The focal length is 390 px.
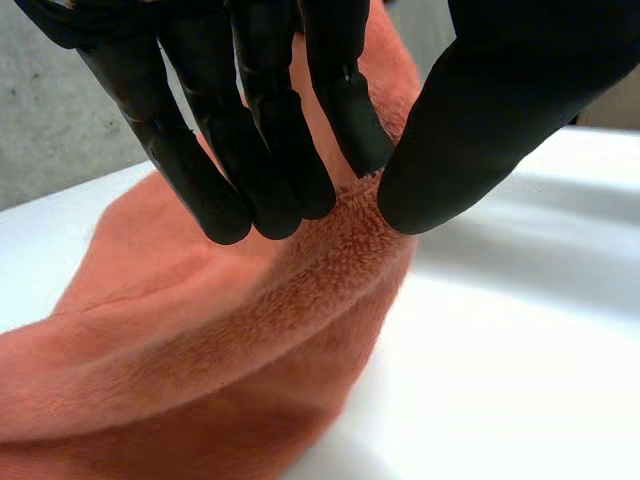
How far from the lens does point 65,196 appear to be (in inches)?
23.78

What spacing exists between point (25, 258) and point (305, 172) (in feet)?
1.511

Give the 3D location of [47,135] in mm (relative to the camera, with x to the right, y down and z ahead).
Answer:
(-423, -167, 602)

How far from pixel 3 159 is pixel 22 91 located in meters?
0.103

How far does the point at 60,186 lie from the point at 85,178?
39 millimetres

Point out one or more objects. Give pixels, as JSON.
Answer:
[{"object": "towel", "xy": [250, 349]}]

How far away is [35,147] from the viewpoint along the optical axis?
594 millimetres

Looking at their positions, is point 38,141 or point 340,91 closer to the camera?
point 340,91

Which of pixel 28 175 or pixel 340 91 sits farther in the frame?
pixel 28 175

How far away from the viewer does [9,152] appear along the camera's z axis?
572mm

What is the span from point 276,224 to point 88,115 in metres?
0.655

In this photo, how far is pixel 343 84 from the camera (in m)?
0.138

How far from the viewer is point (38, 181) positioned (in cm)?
60.9

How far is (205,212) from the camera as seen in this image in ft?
0.408

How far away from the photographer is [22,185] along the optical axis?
1.952 feet

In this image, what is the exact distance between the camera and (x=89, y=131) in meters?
0.642

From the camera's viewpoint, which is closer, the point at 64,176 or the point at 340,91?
the point at 340,91

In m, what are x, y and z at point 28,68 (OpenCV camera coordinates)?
(-0.423, -0.253, 0.563)
